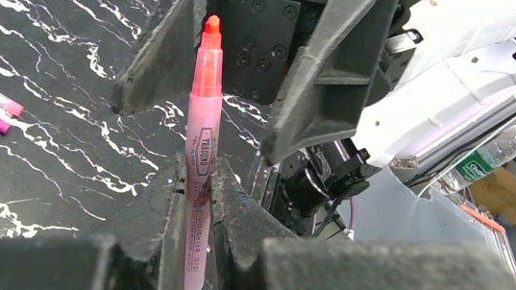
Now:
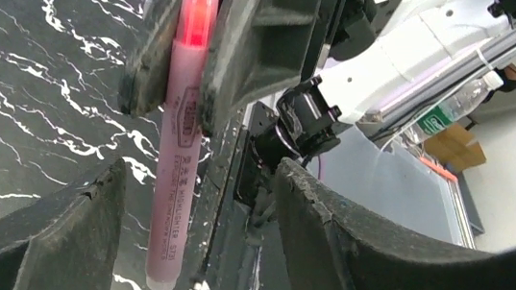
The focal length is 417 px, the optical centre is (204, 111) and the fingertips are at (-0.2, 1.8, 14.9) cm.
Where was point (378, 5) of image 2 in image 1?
[391, 56]
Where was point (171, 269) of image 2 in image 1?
[195, 280]
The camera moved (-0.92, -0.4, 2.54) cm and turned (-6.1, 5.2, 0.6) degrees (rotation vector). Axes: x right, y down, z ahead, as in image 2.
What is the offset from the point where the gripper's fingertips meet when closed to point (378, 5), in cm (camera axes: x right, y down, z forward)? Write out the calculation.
Match in image 1: (391, 56)
Lens distortion: small
Without the rotation = (391, 56) rotated by (6.1, -5.2, -0.6) degrees = (350, 11)
Shift in x = 350 − 378 = -28 px
Pixels from centre = 350 − 204 = 146 px
Depth = (focal length × move right − pixels from centre × move ahead) / shift = (417 × (-0.92) − 146 × 2.54) / (-28) = (-383.64 − 370.84) / (-28) = -754.48 / (-28) = 26.9 cm
Right of the camera = (x − centre x) × depth / focal length = (378 − 204) × 26.9 / 417 = 11.2 cm
Down from the camera = (y − centre y) × depth / focal length = (5 − 111) × 26.9 / 417 = -6.8 cm
From the fingertips = (right, down, depth) − fingertips = (11.2, -6.8, 26.9) − (-0.2, 1.8, 14.9) = (11.4, -8.6, 12.0) cm
Between the fingers? no
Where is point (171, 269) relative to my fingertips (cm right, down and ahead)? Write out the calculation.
Match in image 1: (195, 280)
Lens distortion: small
Without the rotation = (195, 280) rotated by (6.1, -5.2, -0.6) degrees = (159, 231)
Shift in y = 231 − 269 = -38 px
Pixels from centre = 231 − 111 = 120 px
Depth = (focal length × move down − pixels from centre × move ahead) / shift = (417 × (-0.4) − 120 × 2.54) / (-38) = (-166.8 − 304.8) / (-38) = -471.6 / (-38) = 12.4 cm
Right of the camera = (x − centre x) × depth / focal length = (171 − 204) × 12.4 / 417 = -1.0 cm
Down from the camera = (y − centre y) × depth / focal length = (269 − 111) × 12.4 / 417 = 4.7 cm
From the fingertips = (right, down, depth) − fingertips = (-1.0, 4.7, 12.4) − (-0.2, 1.8, 14.9) = (-0.8, 2.9, -2.5) cm
Between the fingers? maybe
